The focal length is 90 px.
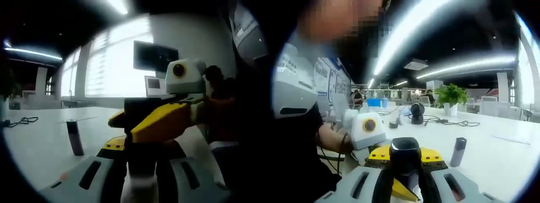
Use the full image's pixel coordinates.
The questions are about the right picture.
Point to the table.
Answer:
[489, 157]

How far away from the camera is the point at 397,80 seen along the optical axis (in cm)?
543.8

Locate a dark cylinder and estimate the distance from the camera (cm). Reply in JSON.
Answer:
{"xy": [458, 151], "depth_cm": 16.9}

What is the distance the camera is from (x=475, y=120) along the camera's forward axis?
59.8 cm

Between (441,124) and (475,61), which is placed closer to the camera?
(441,124)

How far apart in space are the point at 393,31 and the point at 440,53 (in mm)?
1911

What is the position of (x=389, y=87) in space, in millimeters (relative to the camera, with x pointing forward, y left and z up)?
(5387, 1212, 1053)

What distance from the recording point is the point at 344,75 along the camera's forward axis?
10.756 ft

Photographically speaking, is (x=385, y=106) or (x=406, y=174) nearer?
(x=406, y=174)

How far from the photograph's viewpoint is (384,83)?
5337 millimetres

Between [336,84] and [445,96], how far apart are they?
3.43 meters

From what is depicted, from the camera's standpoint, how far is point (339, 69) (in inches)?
97.97

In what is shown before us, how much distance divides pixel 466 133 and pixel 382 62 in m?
4.10

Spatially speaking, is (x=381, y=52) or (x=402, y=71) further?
(x=402, y=71)

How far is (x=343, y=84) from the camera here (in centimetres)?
325.2

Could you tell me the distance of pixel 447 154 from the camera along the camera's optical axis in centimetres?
23.2

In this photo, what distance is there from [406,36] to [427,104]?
2433mm

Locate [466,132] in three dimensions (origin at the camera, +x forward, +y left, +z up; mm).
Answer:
(388, -305, -150)

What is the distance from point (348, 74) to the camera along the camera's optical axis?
3795mm
